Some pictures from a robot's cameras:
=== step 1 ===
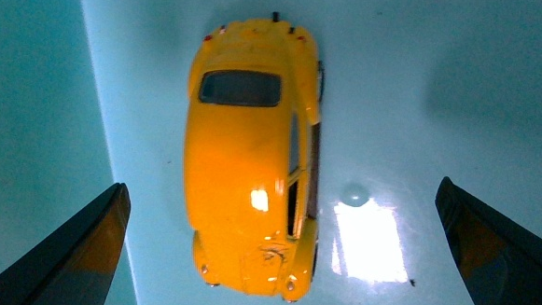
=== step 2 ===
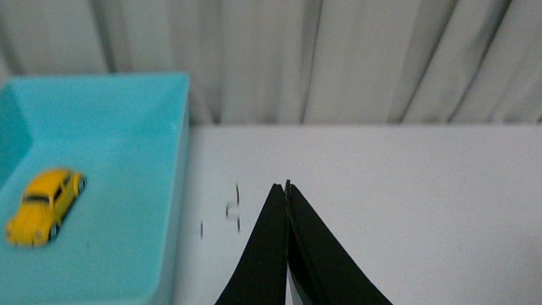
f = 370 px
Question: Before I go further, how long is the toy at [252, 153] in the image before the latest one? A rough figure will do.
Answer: Approx. 93 millimetres

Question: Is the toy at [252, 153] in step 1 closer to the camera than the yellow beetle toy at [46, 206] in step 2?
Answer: Yes

